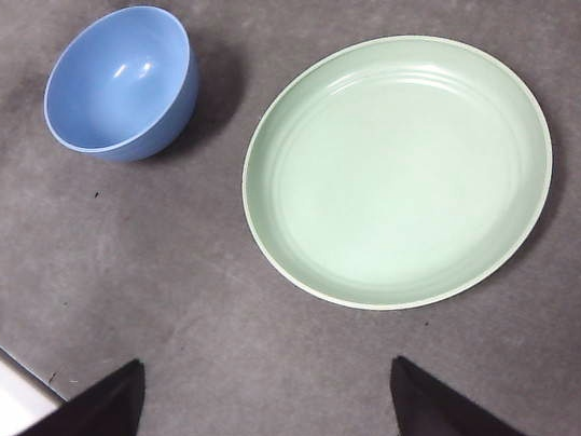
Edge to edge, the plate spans 7.9 inches.
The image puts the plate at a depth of 13.7 inches.
